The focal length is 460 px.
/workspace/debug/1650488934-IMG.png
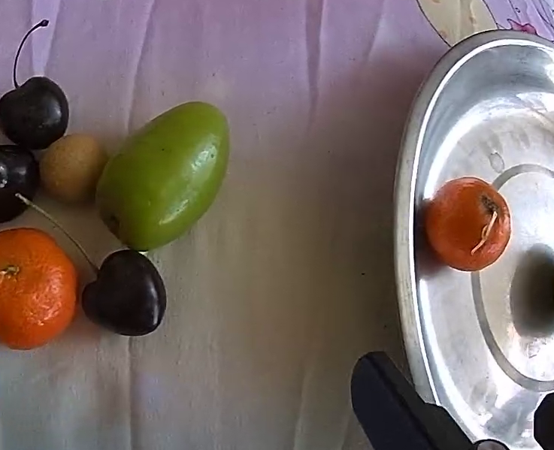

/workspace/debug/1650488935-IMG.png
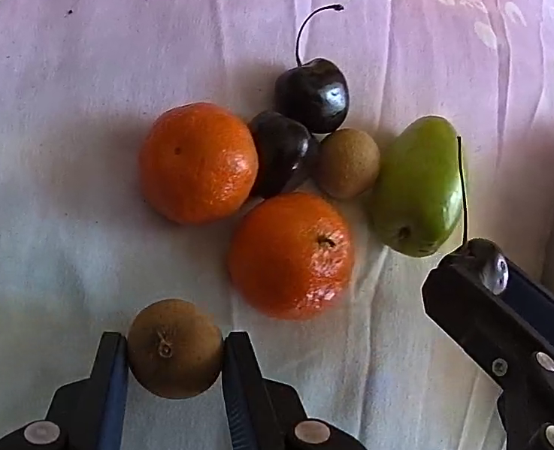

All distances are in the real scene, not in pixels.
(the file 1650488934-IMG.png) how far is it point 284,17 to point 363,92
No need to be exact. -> roughly 50mm
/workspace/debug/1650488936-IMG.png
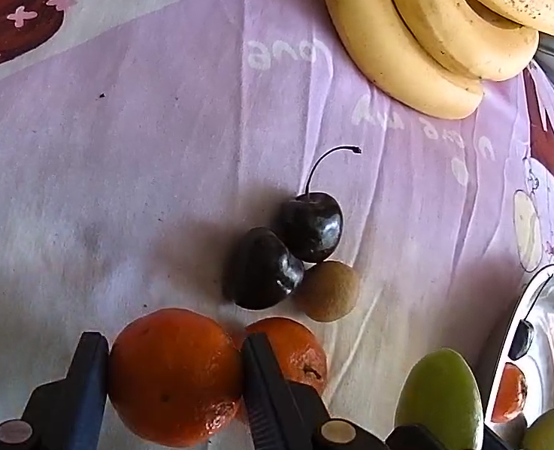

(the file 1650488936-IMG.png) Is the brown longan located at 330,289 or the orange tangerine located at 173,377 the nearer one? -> the orange tangerine
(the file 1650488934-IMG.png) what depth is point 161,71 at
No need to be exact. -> roughly 180mm
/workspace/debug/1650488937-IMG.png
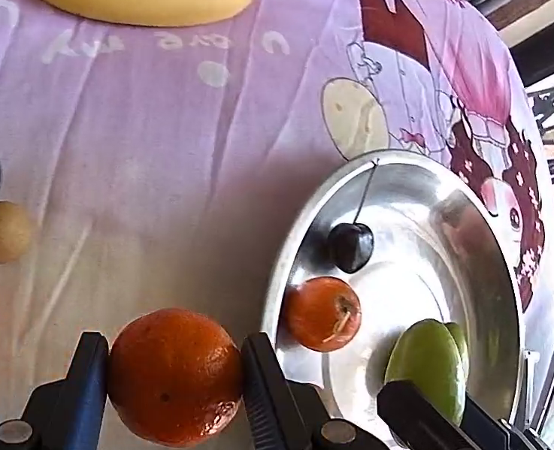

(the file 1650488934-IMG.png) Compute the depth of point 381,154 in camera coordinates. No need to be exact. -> roughly 196mm
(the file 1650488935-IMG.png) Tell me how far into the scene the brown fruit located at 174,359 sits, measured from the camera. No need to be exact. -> roughly 108mm
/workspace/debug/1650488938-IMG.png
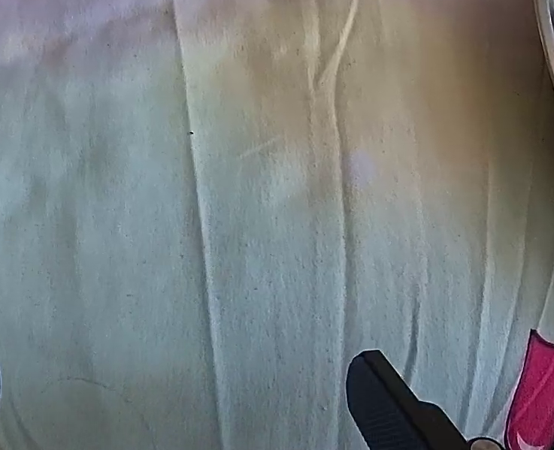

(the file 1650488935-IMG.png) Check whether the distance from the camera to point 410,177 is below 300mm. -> yep
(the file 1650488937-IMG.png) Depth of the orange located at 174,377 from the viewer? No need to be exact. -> roughly 104mm
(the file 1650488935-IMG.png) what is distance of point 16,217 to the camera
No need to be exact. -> roughly 129mm
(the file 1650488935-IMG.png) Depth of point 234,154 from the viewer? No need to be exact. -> roughly 133mm
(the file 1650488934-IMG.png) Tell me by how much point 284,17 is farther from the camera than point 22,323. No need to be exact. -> roughly 79mm
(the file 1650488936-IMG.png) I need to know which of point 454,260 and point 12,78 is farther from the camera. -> point 454,260
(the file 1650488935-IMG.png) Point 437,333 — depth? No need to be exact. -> roughly 185mm
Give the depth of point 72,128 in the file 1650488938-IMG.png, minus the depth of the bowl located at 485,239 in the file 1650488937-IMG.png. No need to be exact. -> -150mm
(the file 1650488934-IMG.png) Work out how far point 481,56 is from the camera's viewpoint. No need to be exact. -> roughly 192mm
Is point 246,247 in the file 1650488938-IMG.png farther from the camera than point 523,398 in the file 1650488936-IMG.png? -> nope
